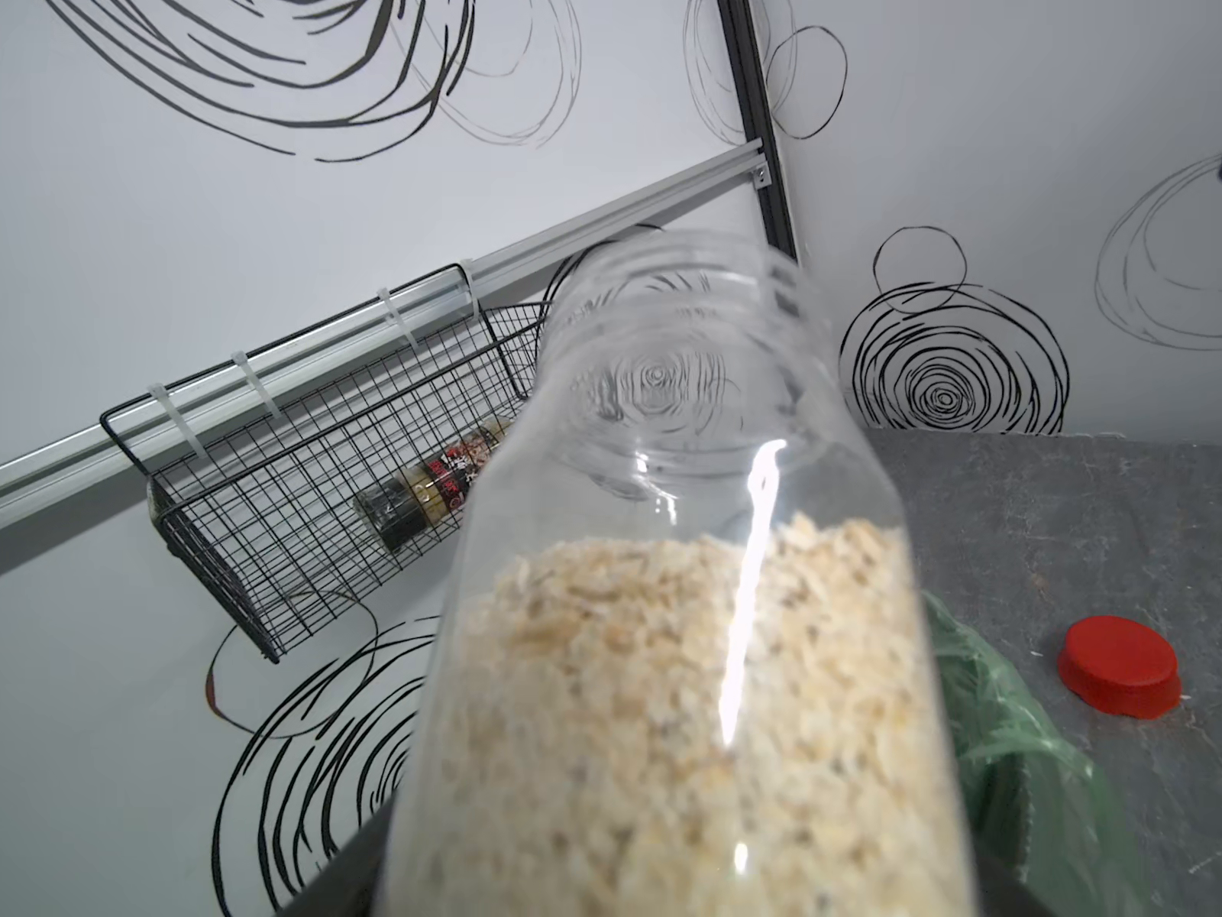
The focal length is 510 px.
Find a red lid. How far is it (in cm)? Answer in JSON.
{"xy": [1116, 660], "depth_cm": 39.1}
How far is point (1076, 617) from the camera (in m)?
0.459
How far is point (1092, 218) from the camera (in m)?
0.576
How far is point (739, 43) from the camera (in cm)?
68.4
